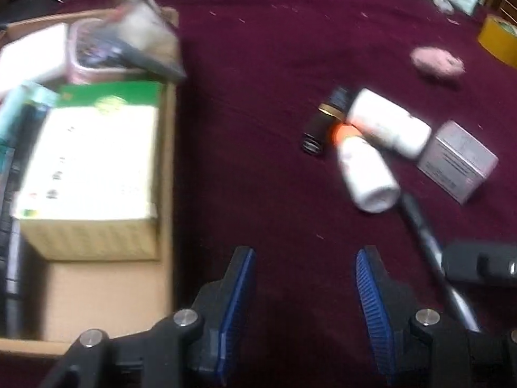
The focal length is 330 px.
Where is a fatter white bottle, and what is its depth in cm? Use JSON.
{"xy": [390, 123], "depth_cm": 23.3}
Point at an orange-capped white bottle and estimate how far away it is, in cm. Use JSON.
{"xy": [364, 168], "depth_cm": 19.6}
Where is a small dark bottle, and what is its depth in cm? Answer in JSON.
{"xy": [327, 120], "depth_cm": 23.5}
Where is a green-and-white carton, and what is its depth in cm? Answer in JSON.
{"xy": [92, 157], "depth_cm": 13.7}
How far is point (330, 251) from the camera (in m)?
0.185
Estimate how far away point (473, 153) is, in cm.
21.5
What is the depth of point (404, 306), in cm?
8.2
